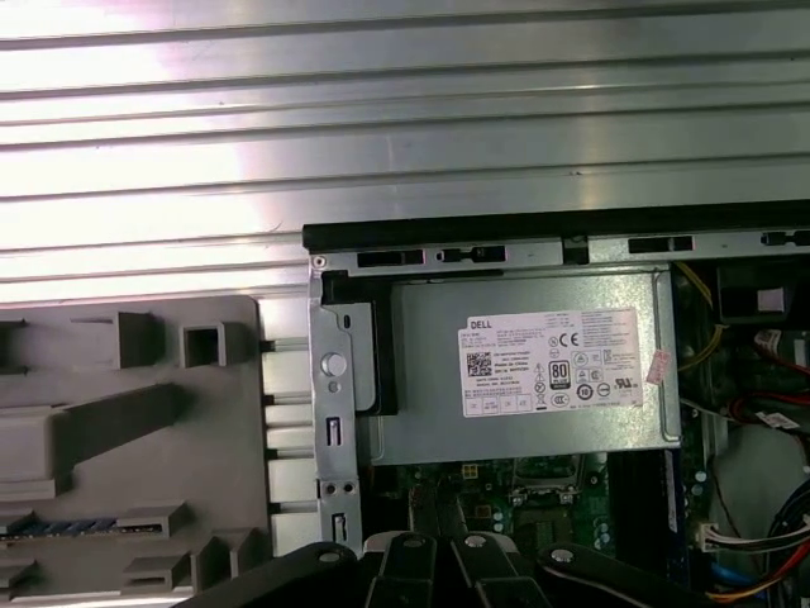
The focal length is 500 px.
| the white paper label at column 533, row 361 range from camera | 0.214 m |
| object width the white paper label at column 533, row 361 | 0.042 m |
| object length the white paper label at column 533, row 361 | 0.076 m |
